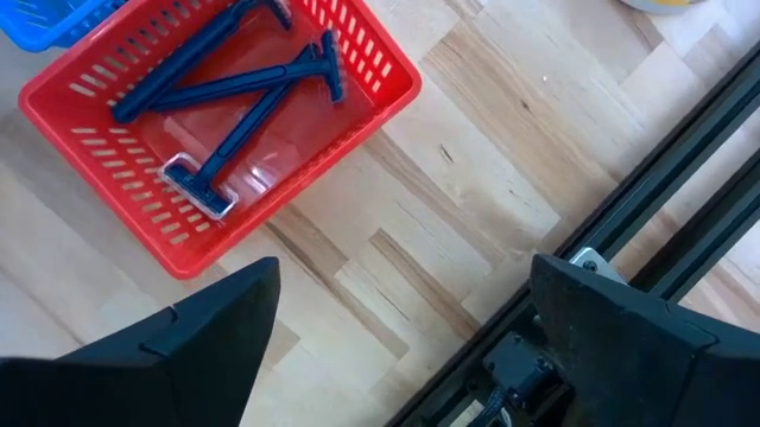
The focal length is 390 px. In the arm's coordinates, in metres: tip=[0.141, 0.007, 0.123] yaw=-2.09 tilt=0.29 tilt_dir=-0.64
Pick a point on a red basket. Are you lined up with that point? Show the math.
Red basket: at (116, 153)
Going straight down, the gripper lands at: (386, 224)
Error right in the image ≈ -0.144 m
Error up in the image ≈ 0.042 m
Image right, in the arm's axes = (cos(yaw), sin(yaw)) = (cos(-2.09), sin(-2.09)) = (-0.496, -0.868)
Image up, in the arm's axes = (-sin(yaw), cos(yaw)) = (0.868, -0.496)
Move = error right · image right + error up · image up = -0.144 · (-0.496, -0.868) + 0.042 · (0.868, -0.496) = (0.108, 0.104) m
Goal = tip + move = (0.141, 0.007) + (0.108, 0.104) = (0.249, 0.111) m
Length of the move = √(0.108² + 0.104²) = 0.150 m
Lined up (within 0.02 m)? 0.150 ≥ 0.02, so no
